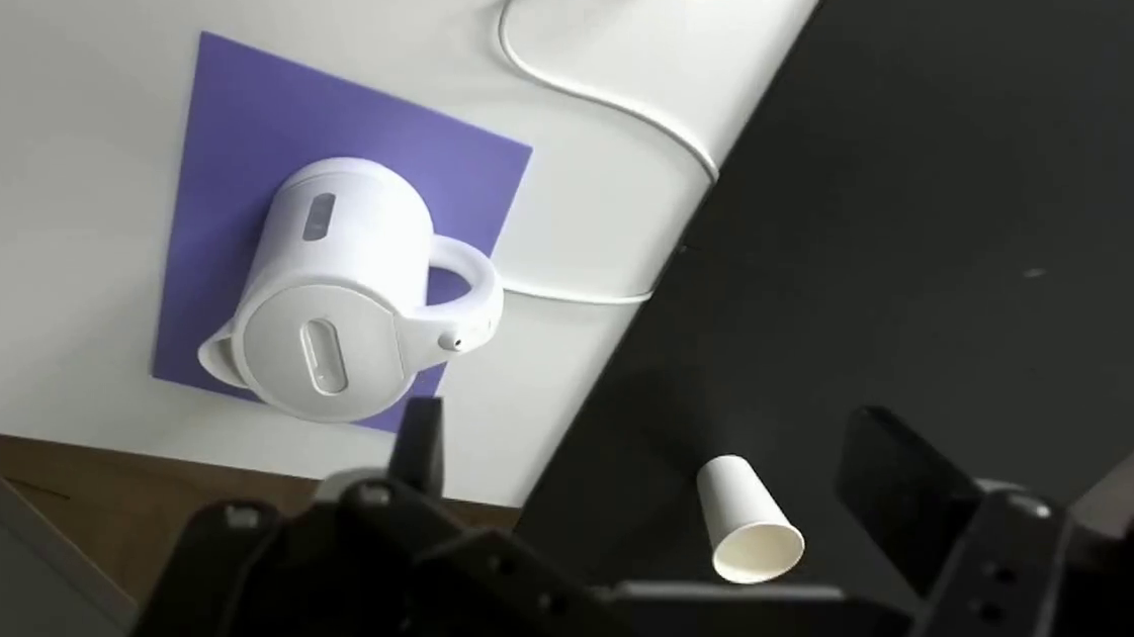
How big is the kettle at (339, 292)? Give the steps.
Real size ≈ 15.5 cm
Opposite edges: (256, 251), (463, 353)
Apparent size = √((463 - 256)² + (353 - 251)²) = 231 px
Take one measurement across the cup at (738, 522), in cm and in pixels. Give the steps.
Real size ≈ 7.6 cm
Opposite edges: (710, 544), (772, 498)
Apparent size = √((772 - 710)² + (544 - 498)²) = 77 px
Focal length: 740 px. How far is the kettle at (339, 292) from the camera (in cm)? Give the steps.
Distance = focal length × real size / apparent size = 740 × 15.5 / 231 = 49.7 cm
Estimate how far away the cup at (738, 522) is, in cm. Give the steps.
Distance = focal length × real size / apparent size = 740 × 7.6 / 77 = 73.0 cm
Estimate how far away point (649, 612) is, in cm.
9.1
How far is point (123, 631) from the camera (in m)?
1.85
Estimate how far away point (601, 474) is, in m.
0.79
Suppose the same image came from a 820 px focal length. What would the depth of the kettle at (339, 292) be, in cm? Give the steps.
Distance = focal length × real size / apparent size = 820 × 15.5 / 231 = 55.0 cm
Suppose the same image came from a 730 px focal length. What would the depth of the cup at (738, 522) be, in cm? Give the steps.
Distance = focal length × real size / apparent size = 730 × 7.6 / 77 = 72.1 cm
